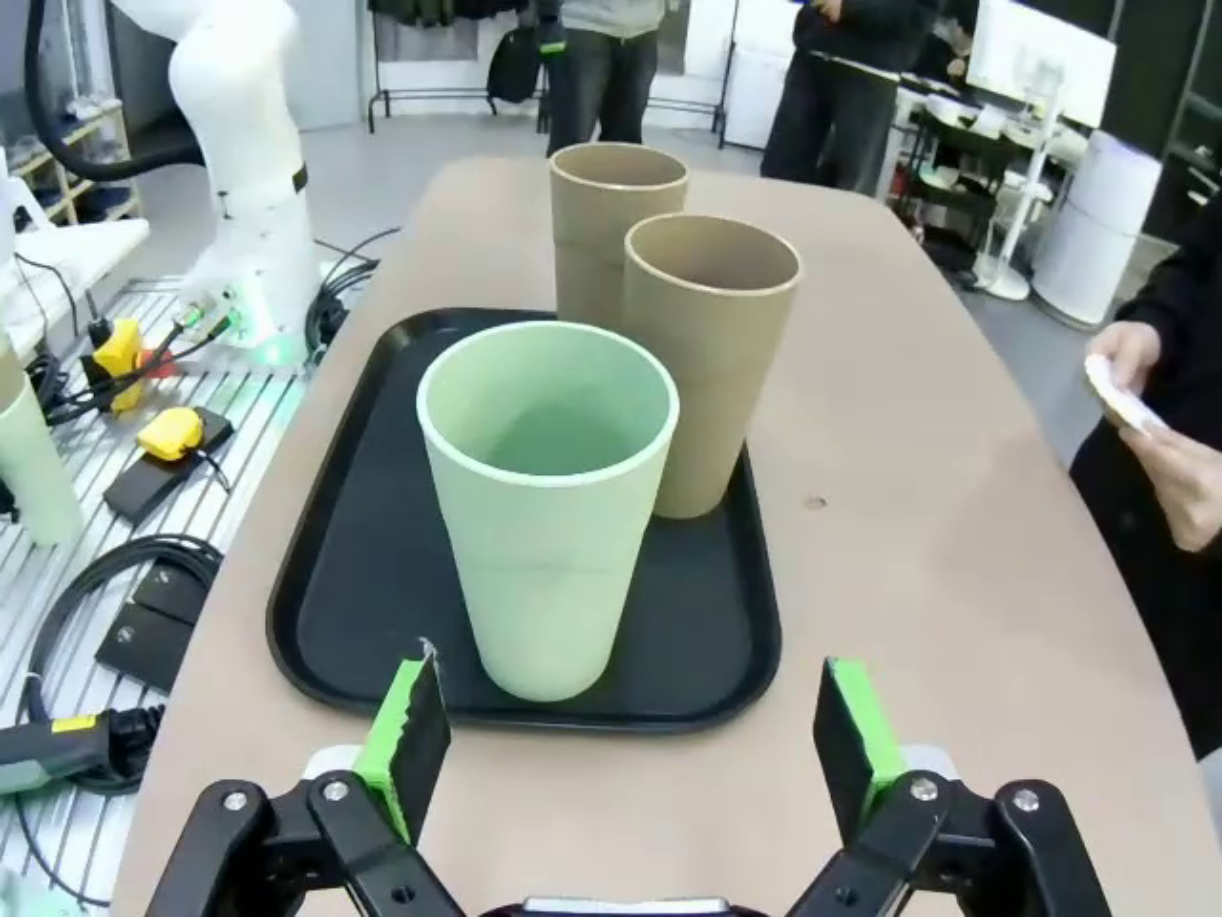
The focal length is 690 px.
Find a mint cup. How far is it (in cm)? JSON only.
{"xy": [550, 507], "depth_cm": 20.6}
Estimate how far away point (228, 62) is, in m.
0.478
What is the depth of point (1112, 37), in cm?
294.1
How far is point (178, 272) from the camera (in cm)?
230.6
